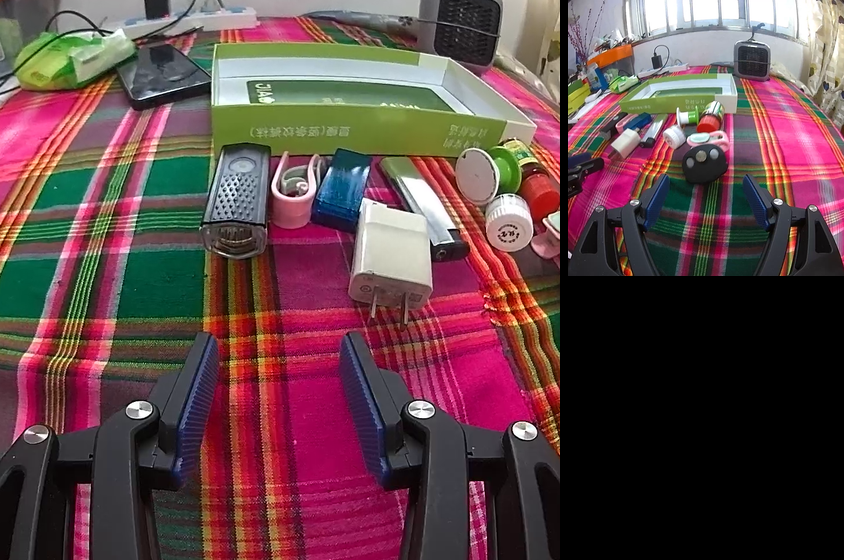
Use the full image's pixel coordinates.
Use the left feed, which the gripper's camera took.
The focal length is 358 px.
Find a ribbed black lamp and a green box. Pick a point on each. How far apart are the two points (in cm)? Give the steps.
Ribbed black lamp: pixel (234, 199), depth ≈ 14.9 cm
Green box: pixel (358, 130), depth ≈ 20.0 cm
Offset in the image plane ≈ 8.3 cm
Depth offset = 20.0 - 14.9 = 5.1 cm
Straight-line distance = √(offset in the image plane² + depth offset²) = √(8.3² + 5.1²) = 9.7 cm
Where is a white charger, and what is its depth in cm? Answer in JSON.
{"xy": [390, 258], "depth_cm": 13.5}
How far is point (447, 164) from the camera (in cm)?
21.8
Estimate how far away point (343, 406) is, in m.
0.112
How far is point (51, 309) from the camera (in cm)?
13.2
